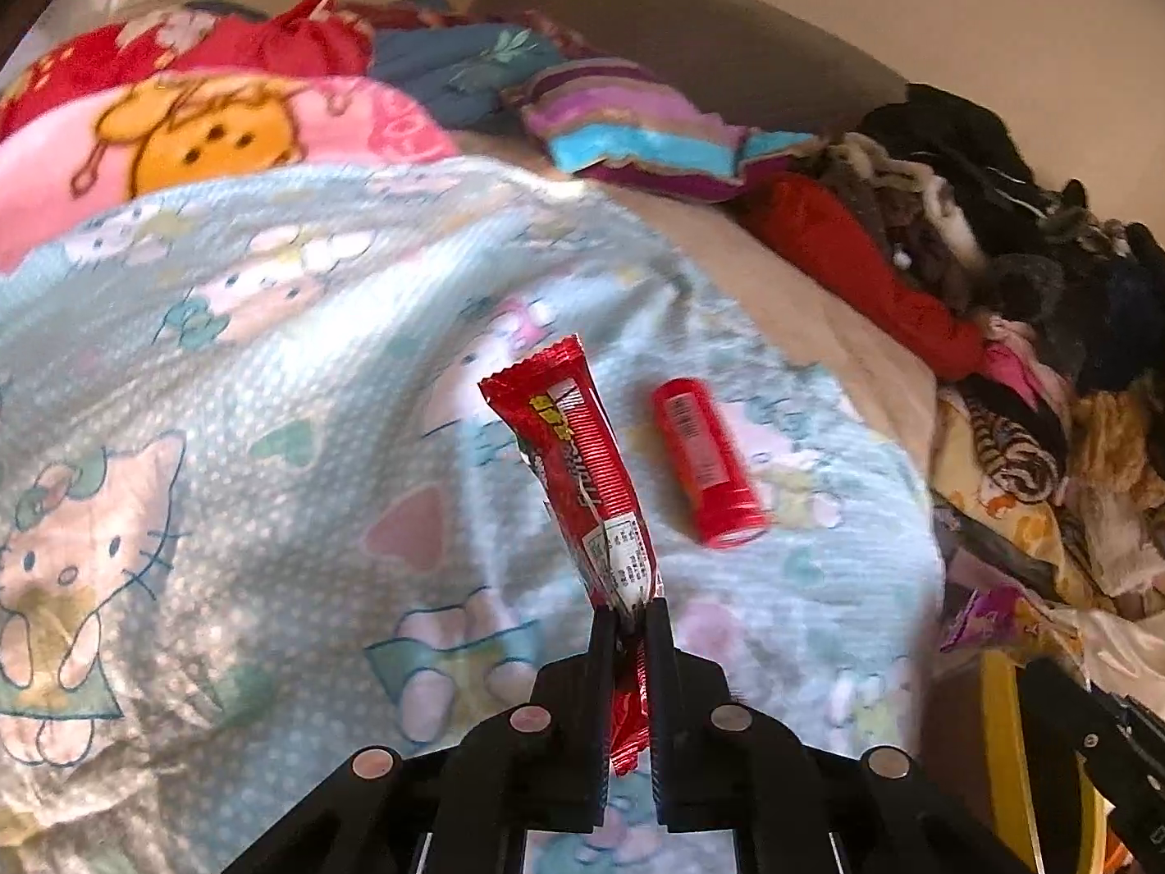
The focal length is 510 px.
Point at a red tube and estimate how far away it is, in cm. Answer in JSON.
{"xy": [706, 461], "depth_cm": 24.4}
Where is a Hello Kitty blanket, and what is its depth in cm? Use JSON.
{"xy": [213, 408], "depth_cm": 14.6}
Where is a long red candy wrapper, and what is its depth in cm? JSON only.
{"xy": [575, 465], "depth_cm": 12.2}
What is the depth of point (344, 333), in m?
0.205
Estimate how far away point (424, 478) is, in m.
0.183
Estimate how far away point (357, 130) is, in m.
0.297
